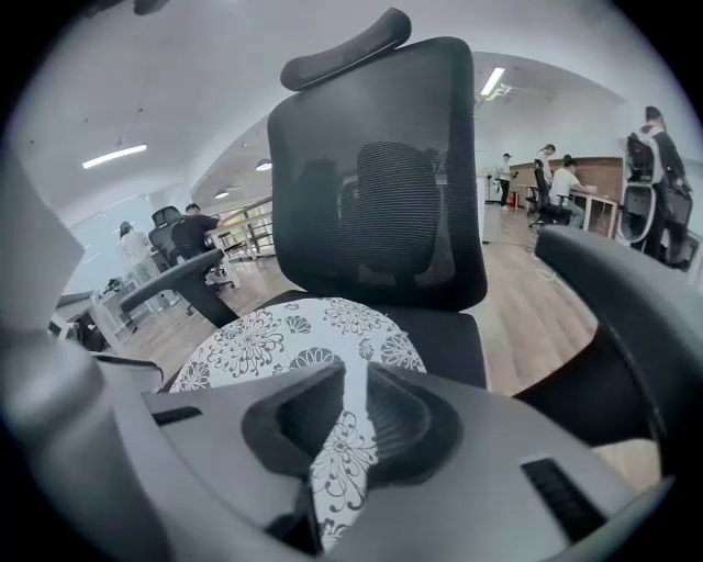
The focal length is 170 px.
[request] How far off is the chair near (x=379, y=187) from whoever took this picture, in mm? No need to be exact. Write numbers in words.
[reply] Two hundred fifty-eight millimetres
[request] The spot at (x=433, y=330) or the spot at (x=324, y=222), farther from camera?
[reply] The spot at (x=324, y=222)
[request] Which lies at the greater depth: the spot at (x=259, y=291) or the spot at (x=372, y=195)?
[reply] The spot at (x=259, y=291)
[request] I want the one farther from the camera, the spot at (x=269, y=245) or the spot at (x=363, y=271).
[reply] The spot at (x=269, y=245)
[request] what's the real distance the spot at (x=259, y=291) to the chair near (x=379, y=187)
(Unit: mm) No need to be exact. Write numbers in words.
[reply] One thousand six hundred ninety-five millimetres
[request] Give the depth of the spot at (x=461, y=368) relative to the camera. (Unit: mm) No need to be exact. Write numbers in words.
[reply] One hundred eighty-six millimetres
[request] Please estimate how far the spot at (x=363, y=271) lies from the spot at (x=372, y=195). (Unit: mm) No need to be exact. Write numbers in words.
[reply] One hundred forty-one millimetres
